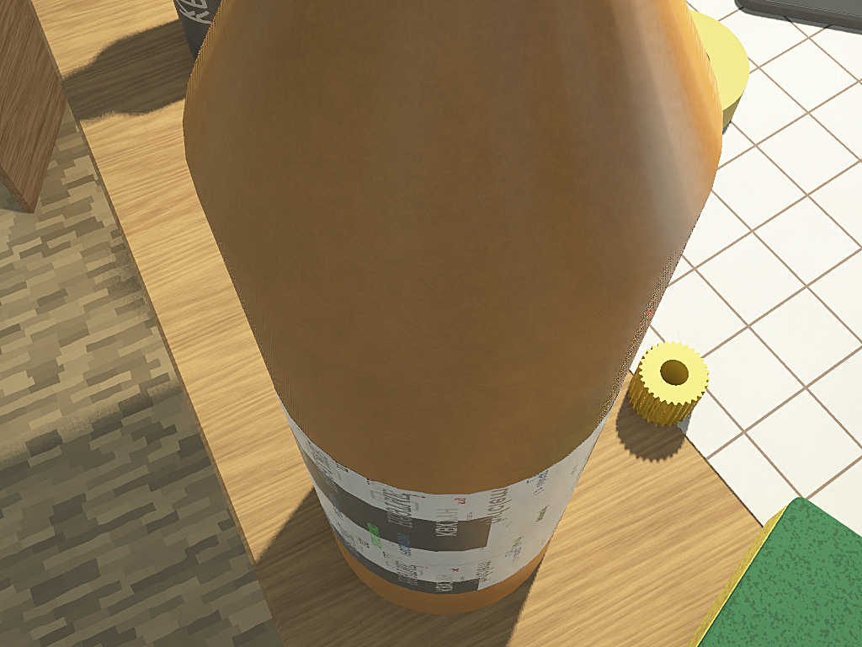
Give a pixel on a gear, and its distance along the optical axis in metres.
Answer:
(674,371), 0.368 metres

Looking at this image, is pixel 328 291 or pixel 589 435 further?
pixel 589 435

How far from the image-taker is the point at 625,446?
1.211 feet

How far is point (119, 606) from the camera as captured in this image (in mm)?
1053

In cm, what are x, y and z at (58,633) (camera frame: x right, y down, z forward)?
(-41.7, 34.6, 104.0)

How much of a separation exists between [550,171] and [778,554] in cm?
24.4

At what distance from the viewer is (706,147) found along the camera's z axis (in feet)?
0.46

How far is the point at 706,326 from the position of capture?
39.2cm

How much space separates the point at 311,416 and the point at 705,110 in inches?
3.77

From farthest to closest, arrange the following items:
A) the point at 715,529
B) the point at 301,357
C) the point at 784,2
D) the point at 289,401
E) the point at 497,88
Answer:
the point at 784,2 → the point at 715,529 → the point at 289,401 → the point at 301,357 → the point at 497,88

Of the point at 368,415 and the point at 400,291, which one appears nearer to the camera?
the point at 400,291

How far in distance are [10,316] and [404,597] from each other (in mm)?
1053

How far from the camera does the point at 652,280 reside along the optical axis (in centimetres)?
14.2

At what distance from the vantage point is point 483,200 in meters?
0.12

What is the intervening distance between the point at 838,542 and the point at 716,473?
55 mm

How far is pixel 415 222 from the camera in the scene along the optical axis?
12.2cm

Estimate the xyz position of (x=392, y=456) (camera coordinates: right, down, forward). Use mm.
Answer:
(-8, 26, 183)

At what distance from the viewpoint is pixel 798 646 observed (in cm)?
30.4
